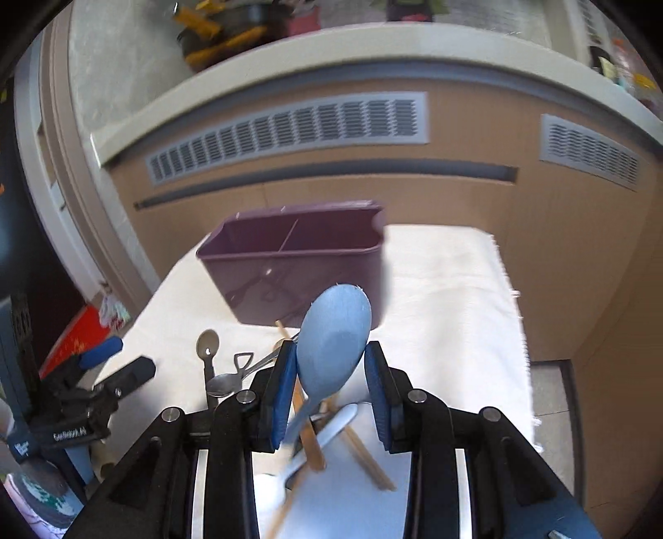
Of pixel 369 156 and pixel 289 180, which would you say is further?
pixel 289 180

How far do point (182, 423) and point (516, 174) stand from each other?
0.47 meters

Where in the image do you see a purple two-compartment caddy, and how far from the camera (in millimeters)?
(290, 265), 213 millimeters

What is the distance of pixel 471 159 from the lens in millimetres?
310

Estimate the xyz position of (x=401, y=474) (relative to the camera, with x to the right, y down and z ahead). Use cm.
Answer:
(5.2, 14.1, 14.2)

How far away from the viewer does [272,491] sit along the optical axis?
0.471ft

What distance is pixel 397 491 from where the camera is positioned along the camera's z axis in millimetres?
132

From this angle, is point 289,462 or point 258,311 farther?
point 258,311

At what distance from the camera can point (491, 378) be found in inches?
6.98

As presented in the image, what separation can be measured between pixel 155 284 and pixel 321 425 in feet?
2.53

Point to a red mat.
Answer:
[75,344]

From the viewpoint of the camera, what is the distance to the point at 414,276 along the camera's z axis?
0.30 metres

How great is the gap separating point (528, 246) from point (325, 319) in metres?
0.46

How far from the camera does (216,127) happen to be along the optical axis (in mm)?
362

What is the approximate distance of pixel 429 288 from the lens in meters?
0.28

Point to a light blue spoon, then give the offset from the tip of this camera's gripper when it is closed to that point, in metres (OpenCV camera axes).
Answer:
[336,327], offset (0.002, -0.018, -0.026)

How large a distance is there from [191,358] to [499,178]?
0.50m

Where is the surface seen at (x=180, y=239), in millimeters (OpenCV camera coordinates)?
(-378, -108, 563)

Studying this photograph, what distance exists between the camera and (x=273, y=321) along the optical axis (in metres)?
0.27

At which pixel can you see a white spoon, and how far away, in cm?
[332, 427], 17.3 cm

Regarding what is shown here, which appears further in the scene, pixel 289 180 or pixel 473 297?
pixel 289 180
